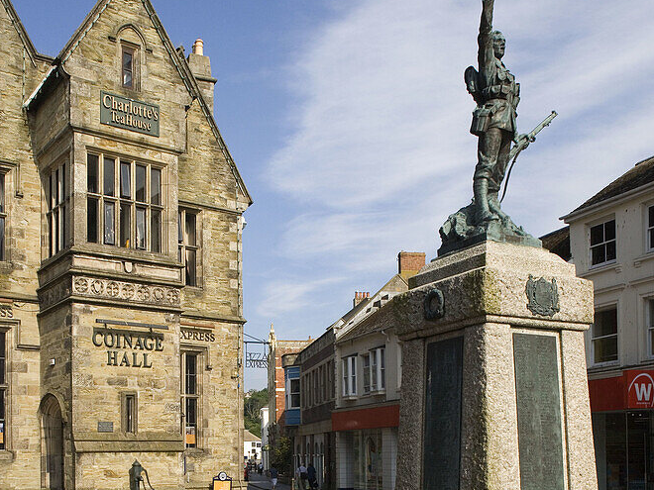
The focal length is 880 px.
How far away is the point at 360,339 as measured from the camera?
38757 mm

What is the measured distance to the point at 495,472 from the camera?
26.9ft

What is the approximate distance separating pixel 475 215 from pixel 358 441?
105 ft

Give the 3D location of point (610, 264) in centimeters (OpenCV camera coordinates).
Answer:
(877, 61, 2811)

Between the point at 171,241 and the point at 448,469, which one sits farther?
the point at 171,241

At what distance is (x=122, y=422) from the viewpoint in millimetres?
19797

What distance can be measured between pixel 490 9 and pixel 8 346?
1530 centimetres

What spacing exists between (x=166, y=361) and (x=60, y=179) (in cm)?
514

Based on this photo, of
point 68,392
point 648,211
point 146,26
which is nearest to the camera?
point 68,392

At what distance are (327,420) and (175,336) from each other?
2363 centimetres

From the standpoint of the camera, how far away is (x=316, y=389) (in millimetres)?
47661

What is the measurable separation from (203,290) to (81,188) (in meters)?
5.62

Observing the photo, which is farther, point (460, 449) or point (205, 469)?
point (205, 469)

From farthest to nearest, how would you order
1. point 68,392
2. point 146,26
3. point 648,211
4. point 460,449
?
point 648,211 → point 146,26 → point 68,392 → point 460,449

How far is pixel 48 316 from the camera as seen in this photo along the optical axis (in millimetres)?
20689

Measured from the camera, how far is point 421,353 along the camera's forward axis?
9.30 metres

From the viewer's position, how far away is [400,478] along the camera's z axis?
929cm

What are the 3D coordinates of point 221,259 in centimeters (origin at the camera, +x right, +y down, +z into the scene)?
(-305, 43, 2524)

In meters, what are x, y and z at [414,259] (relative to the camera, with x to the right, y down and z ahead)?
(4.77, 0.81, 48.81)

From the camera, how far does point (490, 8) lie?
9.64 m

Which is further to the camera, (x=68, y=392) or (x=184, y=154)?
(x=184, y=154)

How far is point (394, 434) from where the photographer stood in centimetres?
3598

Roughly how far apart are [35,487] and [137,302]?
16.5ft
